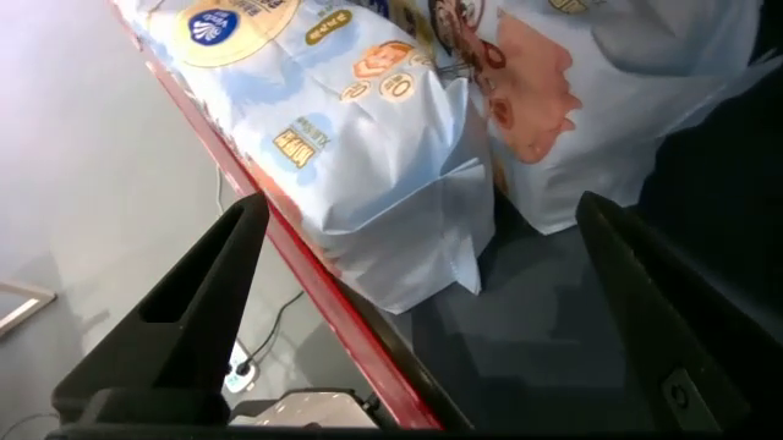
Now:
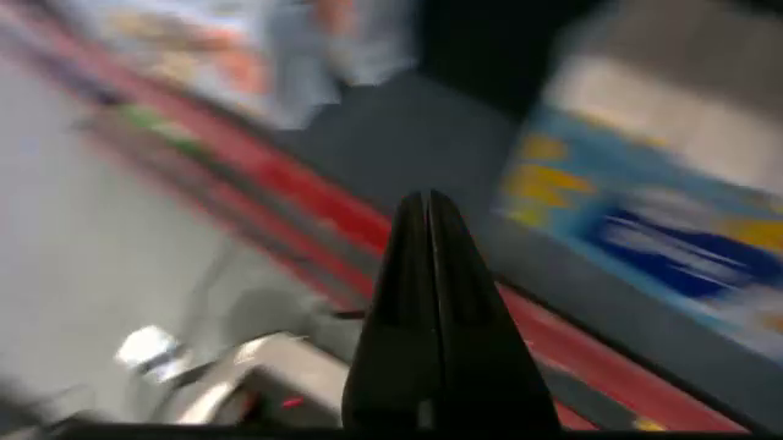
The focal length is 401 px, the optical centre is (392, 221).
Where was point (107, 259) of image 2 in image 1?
hidden
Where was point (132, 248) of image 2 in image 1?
hidden
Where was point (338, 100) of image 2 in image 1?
hidden
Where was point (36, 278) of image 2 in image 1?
[141, 253]
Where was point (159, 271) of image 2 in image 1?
hidden
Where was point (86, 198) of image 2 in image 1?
[198, 188]
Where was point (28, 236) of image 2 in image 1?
[146, 213]
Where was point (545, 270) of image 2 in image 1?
out of view
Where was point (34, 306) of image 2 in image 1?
[134, 279]
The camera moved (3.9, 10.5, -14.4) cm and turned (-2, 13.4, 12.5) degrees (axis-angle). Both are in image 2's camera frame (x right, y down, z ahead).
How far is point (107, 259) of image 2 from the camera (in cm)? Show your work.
In image 1: hidden, so can't triangulate
Depth by eye ≈ 130.2 cm
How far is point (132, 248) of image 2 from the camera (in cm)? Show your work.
In image 1: hidden, so can't triangulate
Depth by eye ≈ 130.0 cm
